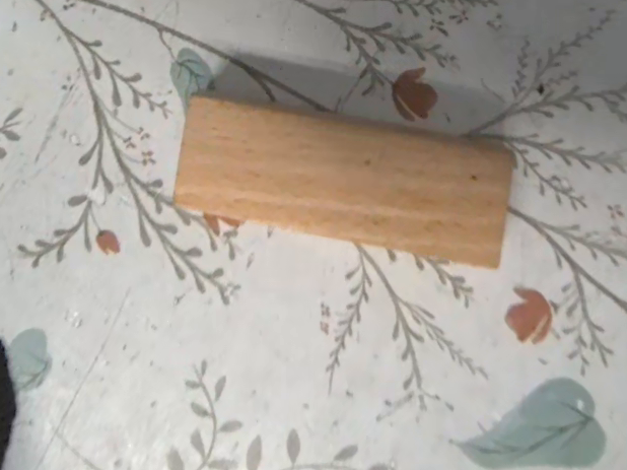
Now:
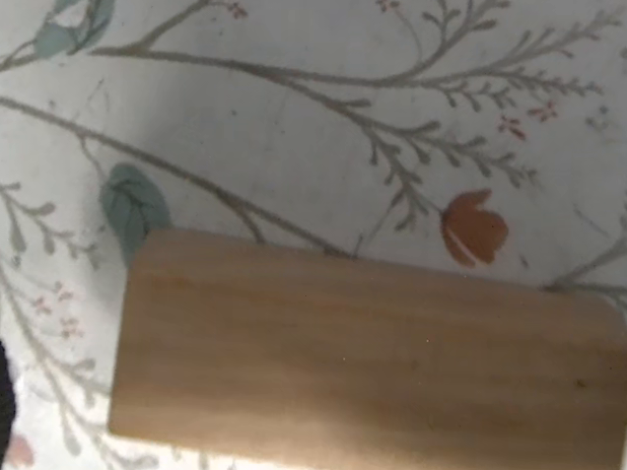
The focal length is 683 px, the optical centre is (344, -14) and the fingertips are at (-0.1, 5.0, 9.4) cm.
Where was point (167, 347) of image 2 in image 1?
[210, 147]
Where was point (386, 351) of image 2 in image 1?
[349, 153]
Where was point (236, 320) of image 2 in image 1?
[256, 131]
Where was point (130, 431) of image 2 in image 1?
[188, 202]
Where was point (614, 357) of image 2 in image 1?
[496, 161]
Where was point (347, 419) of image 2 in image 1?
[324, 198]
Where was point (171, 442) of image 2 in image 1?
[211, 214]
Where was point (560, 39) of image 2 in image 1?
out of view
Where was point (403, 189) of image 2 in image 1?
[367, 67]
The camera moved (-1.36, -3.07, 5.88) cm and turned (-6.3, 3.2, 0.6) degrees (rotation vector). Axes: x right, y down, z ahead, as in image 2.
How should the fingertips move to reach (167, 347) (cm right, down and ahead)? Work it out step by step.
Same point in image 1: (210, 147)
Lens distortion: small
With the camera's turn undone = (210, 147) rotated by (6.3, -3.2, -0.6) degrees = (174, 72)
Disparity in y = 72 - 347 = -275 px
Pixels from centre = 72 - (-14) = 86 px
Depth = (focal length × move down - pixels from centre × move ahead) / disparity = (683 × (-3.07) - 86 × 5.88) / (-275) = (-2096.81 - 505.68) / (-275) = -2602.49 / (-275) = 9.5 cm
Right of the camera ≈ -2.5 cm
Down from the camera ≈ 4.7 cm
Offset = (right, down, depth) - fingertips = (-2.5, 4.7, 9.5) - (-0.1, 5.0, 9.4) = (-2.4, -0.3, 0.1) cm
Between the fingers? maybe
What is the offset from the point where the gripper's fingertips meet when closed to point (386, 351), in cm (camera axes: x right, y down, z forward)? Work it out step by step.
Same point in image 1: (349, 153)
Lens distortion: small
With the camera's turn undone = (349, 153) rotated by (6.3, -3.2, -0.6) degrees = (312, 75)
Disparity in y = 75 - 351 = -276 px
Pixels from centre = 75 - (-14) = 89 px
Depth = (focal length × move down - pixels from centre × move ahead) / disparity = (683 × (-3.07) - 89 × 5.88) / (-276) = (-2096.81 - 523.32) / (-276) = -2620.13 / (-276) = 9.5 cm
Right of the camera ≈ 0.6 cm
Down from the camera ≈ 4.8 cm
Offset = (right, down, depth) - fingertips = (0.6, 4.8, 9.5) - (-0.1, 5.0, 9.4) = (0.7, -0.2, 0.1) cm
Between the fingers? yes
